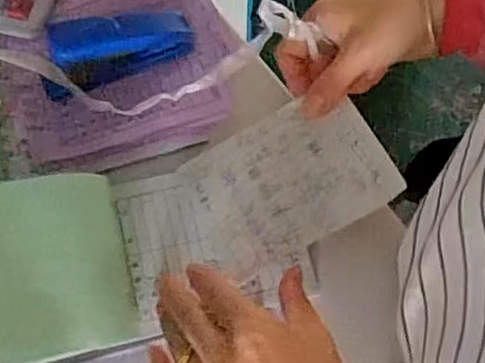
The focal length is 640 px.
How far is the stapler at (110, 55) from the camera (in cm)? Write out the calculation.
Endpoints: (48, 54), (194, 36)
Actual size ≈ 10.3 cm
Size in the image = sqrt((194 - 48)^2 + (54 - 36)^2) = 147 px
Depth = focal length * actual size / size in the image = 640 * 10.3 / 147 = 44.8 cm
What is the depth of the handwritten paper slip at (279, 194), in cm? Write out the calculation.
Endpoints: (180, 263), (379, 141)
Actual size ≈ 15.7 cm
Size in the image = sqrt((379 - 180)^2 + (263 - 141)^2) = 233 px
Depth = focal length * actual size / size in the image = 640 * 15.7 / 233 = 43.1 cm
